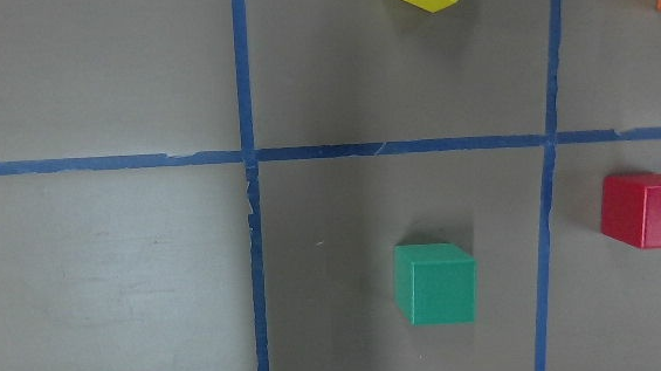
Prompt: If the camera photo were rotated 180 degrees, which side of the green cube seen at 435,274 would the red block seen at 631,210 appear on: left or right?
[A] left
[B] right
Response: A

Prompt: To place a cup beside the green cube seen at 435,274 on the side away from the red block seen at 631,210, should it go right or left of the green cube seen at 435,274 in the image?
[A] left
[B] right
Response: A

